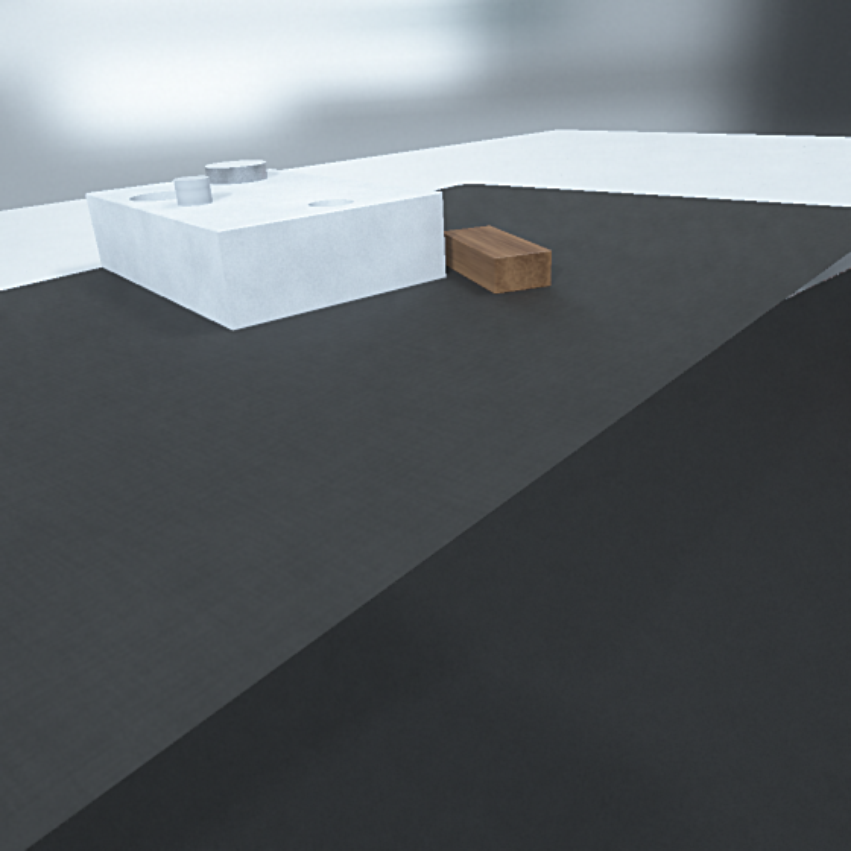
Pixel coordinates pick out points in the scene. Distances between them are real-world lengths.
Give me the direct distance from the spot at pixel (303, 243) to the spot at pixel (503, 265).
8 centimetres
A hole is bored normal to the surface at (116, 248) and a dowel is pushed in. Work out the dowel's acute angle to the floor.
0 deg
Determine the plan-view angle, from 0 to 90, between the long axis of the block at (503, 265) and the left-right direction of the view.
71 deg
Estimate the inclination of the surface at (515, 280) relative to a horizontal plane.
90 deg
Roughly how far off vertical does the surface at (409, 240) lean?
0 deg
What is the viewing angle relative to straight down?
65 deg
